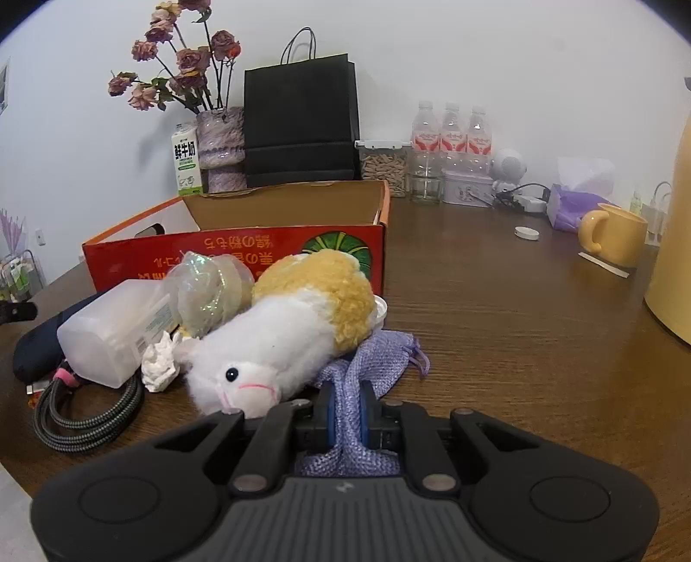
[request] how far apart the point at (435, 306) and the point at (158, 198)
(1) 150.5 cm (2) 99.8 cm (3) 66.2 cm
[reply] (2)
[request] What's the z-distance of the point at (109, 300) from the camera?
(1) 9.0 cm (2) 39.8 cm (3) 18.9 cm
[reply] (3)
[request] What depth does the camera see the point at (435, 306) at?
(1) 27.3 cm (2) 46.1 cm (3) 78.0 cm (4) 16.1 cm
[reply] (1)
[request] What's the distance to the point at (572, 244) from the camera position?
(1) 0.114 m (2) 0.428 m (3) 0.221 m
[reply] (2)
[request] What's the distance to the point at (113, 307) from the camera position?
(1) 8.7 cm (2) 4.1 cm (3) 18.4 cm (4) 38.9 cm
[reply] (3)
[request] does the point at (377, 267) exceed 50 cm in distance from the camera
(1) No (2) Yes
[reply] (1)
